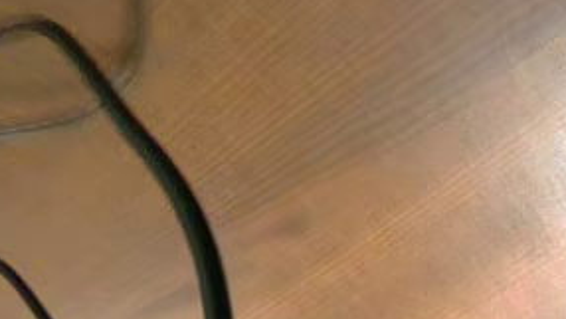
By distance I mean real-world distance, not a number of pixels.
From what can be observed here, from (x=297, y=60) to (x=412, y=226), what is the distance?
3.29 inches

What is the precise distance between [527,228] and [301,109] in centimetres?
10.5

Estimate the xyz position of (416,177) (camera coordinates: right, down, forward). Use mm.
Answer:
(52, 8, 261)

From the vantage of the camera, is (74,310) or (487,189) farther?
(74,310)

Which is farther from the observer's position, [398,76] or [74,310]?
[74,310]

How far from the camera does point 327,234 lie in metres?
0.270

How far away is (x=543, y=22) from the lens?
0.240 meters

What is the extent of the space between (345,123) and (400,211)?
44 millimetres

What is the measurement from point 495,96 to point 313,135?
69 mm

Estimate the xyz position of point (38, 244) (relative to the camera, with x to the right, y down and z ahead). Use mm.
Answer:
(-108, 38, 273)

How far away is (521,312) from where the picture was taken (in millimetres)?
282

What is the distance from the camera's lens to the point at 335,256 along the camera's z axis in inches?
10.76

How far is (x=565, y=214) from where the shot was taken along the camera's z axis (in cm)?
26.5

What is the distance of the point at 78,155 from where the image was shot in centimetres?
25.9

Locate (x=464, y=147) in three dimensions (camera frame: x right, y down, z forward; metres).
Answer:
(0.070, -0.004, 0.256)

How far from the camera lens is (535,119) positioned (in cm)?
25.2

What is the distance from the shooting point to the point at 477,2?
0.238 metres

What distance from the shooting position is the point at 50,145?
25.8cm

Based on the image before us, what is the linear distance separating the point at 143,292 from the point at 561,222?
0.584 feet
